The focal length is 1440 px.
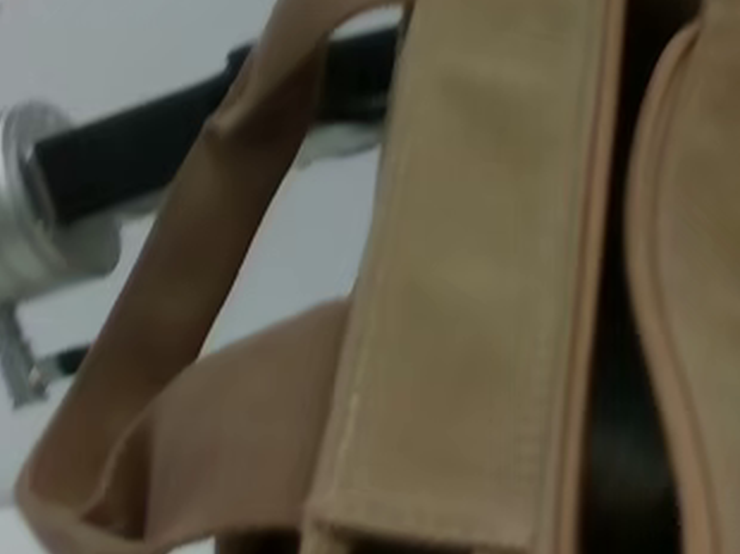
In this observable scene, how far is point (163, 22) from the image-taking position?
921 mm

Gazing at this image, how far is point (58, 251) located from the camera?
14.97 inches

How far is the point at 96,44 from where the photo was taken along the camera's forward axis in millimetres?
899

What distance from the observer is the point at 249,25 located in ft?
3.121

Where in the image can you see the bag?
(512, 201)
